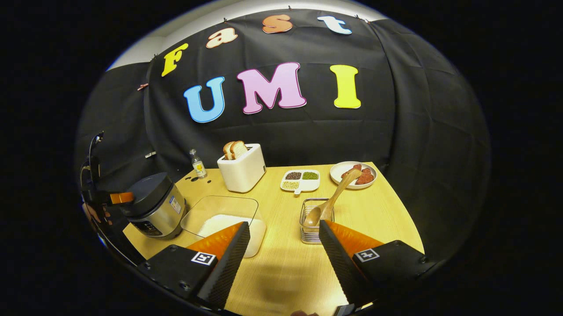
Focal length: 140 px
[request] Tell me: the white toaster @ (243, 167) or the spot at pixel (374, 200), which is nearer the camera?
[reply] the spot at pixel (374, 200)
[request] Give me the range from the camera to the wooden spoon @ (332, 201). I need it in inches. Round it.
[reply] 12in
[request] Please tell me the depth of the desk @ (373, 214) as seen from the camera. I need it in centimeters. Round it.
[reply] 34cm
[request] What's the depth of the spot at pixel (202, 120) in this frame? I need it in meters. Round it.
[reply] 0.80m
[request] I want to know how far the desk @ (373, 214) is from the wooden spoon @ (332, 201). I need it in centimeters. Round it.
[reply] 19cm
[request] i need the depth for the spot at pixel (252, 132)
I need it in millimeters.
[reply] 809mm
